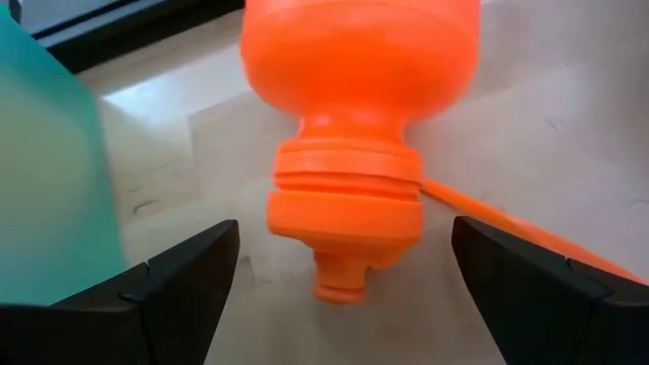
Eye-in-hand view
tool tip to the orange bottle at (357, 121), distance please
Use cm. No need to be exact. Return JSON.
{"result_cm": 4}
